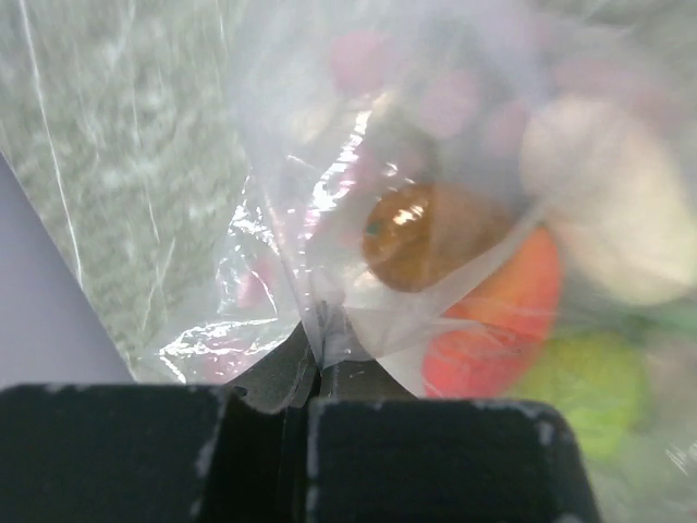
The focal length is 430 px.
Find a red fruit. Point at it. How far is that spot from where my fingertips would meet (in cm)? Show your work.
Where the fingertips would meet: pixel (329, 315), depth ~ 14.9 cm
Red fruit: pixel (506, 296), depth ~ 25.9 cm
Ahead = object depth - fingertip depth = 25.9 - 14.9 = 11.0 cm
Right of the fingertips ~ 10.3 cm
Down from the fingertips ~ 0.2 cm
Distance = sqrt(ahead**2 + right**2 + down**2) = sqrt(11.0**2 + 10.3**2 + 0.2**2) = 15.1 cm
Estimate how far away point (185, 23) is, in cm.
26.4
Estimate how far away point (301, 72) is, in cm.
26.1
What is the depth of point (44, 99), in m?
0.302
